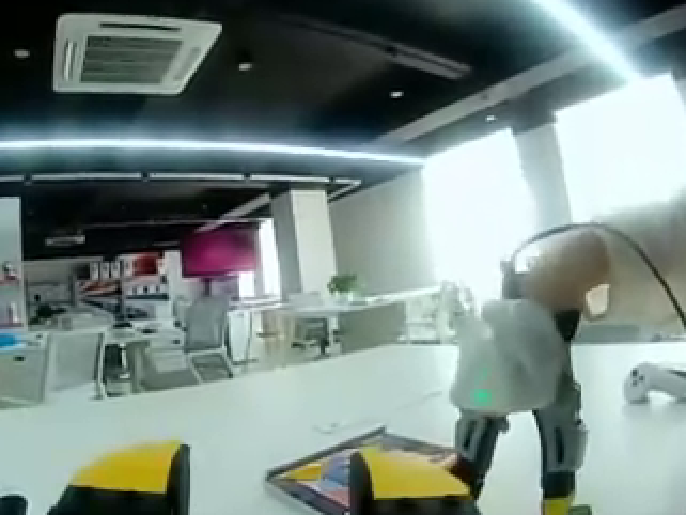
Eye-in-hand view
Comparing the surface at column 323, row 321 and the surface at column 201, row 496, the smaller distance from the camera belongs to the surface at column 201, row 496.
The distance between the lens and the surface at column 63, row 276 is 4.08 m.
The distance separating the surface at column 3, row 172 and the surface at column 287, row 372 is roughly 4.13 m.
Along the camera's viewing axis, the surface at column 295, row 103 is 3.68 m out.
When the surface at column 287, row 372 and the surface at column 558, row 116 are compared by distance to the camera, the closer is the surface at column 287, row 372.
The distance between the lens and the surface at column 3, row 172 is 3.57 m.
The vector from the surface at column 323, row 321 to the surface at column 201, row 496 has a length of 4.43 m.
